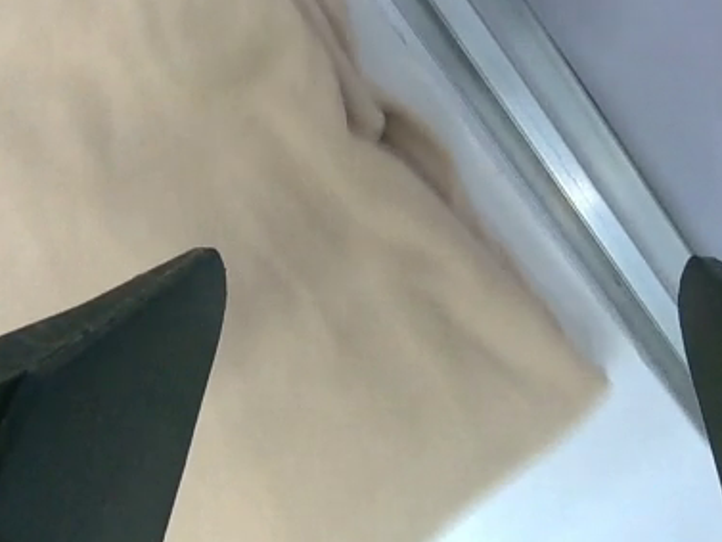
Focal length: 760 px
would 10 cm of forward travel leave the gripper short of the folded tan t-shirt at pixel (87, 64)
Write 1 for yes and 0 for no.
0

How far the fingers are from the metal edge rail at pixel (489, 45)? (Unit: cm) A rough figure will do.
About 10 cm

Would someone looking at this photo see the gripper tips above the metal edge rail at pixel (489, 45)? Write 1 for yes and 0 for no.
0

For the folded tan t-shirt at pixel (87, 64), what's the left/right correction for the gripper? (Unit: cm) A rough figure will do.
10 cm to the left

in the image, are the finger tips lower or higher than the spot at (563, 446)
Higher

